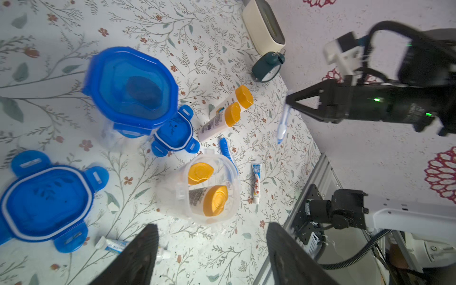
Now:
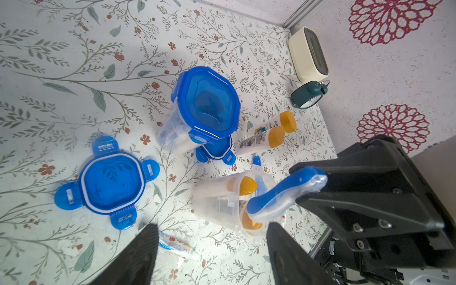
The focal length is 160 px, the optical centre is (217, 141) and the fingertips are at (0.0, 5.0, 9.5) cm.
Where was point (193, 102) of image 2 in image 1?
[112, 92]
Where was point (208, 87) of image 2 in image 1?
[135, 72]
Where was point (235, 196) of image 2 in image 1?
[184, 187]
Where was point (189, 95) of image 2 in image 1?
[104, 84]
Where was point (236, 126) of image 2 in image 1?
[176, 111]
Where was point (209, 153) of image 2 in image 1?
[168, 145]
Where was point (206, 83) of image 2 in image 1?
[129, 67]
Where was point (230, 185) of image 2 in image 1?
[181, 176]
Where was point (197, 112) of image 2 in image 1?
[119, 102]
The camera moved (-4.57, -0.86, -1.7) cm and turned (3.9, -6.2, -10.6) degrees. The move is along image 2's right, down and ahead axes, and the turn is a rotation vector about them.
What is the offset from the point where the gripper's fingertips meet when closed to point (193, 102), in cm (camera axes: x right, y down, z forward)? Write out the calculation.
In image 1: (112, 92)
Lens distortion: small
Without the rotation = (112, 92) rotated by (-3.9, 6.2, 10.6) degrees = (146, 91)
Parallax in x = 146 − 193 = -47 px
Pixels from centre = 146 − 217 = -71 px
Depth = (focal length × move right − pixels from centre × move ahead) / parallax = (160 × (-4.57) − (-71) × (-1.7)) / (-47) = (-731.2 − 120.7) / (-47) = -851.9 / (-47) = 18.1 cm
Right of the camera ≈ -2.7 cm
Down from the camera ≈ -4.1 cm
Offset = (right, down, depth) − fingertips = (-2.7, -4.1, 18.1) − (0.0, 5.0, 9.5) = (-2.7, -9.1, 8.6) cm
If I closed now, would that point be between the fingertips? no
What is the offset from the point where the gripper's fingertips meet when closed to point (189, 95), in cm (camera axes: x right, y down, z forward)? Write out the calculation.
In image 1: (104, 84)
Lens distortion: small
Without the rotation = (104, 84) rotated by (-3.9, 6.2, 10.6) degrees = (140, 83)
Parallax in x = 140 − 189 = -49 px
Pixels from centre = 140 − 217 = -77 px
Depth = (focal length × move right − pixels from centre × move ahead) / parallax = (160 × (-4.57) − (-77) × (-1.7)) / (-49) = (-731.2 − 130.9) / (-49) = -862.1 / (-49) = 17.6 cm
Right of the camera ≈ -3.0 cm
Down from the camera ≈ -4.7 cm
Offset = (right, down, depth) − fingertips = (-3.0, -4.7, 17.6) − (0.0, 5.0, 9.5) = (-3.0, -9.7, 8.1) cm
If I closed now, would that point be between the fingertips? no
